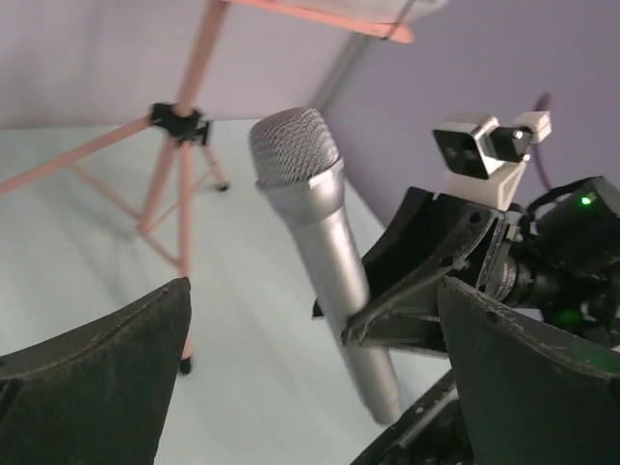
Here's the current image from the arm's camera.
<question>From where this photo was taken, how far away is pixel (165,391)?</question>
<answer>About 0.124 meters.</answer>
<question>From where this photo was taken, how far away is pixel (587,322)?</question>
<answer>About 0.320 meters.</answer>
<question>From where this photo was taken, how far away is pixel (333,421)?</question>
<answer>About 0.626 meters.</answer>
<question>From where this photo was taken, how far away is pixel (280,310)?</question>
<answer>About 0.702 meters.</answer>
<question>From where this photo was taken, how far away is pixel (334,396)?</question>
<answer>About 0.652 meters.</answer>
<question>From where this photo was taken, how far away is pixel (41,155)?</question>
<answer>About 0.662 meters.</answer>
